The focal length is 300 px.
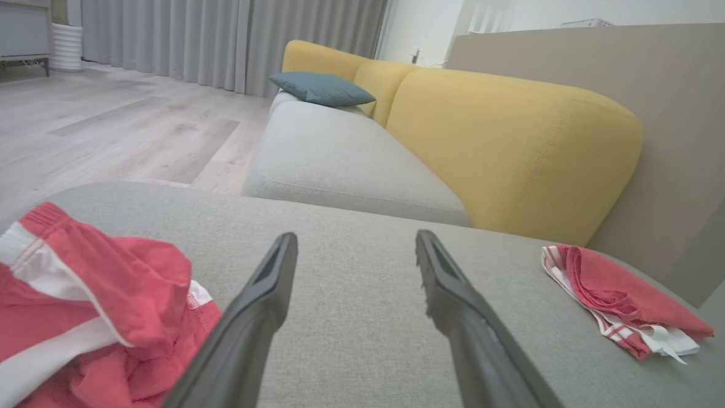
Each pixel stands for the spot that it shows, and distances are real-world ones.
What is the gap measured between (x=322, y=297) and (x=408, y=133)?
1.190 m

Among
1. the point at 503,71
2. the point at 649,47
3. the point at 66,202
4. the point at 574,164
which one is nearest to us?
the point at 66,202

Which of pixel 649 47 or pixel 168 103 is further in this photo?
pixel 168 103

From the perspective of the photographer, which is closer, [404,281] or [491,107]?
[404,281]

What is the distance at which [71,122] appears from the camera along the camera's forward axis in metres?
1.460

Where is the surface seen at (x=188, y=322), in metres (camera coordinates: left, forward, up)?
(0.133, 0.221, -0.091)

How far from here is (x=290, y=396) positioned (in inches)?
7.95

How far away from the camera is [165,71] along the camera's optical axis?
3.235 metres

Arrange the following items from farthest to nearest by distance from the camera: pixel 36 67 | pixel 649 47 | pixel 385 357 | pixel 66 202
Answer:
1. pixel 36 67
2. pixel 649 47
3. pixel 66 202
4. pixel 385 357

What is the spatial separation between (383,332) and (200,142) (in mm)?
1738

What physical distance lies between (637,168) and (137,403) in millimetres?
1039

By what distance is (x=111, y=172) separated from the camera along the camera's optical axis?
3.696 ft

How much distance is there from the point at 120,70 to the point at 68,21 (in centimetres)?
57.4

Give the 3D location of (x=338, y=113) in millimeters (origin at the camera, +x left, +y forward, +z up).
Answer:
(118, 1471, 440)

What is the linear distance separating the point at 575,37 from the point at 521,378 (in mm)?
1291

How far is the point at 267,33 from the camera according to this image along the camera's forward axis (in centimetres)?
331.0

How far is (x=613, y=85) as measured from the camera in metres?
0.850

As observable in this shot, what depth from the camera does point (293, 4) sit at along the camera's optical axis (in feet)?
10.631

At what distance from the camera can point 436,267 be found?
0.086m

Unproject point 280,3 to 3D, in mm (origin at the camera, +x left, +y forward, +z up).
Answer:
(877, 3212, 2142)

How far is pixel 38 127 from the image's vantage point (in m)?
1.312

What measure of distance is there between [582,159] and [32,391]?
2.905ft

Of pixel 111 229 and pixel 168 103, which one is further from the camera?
pixel 168 103
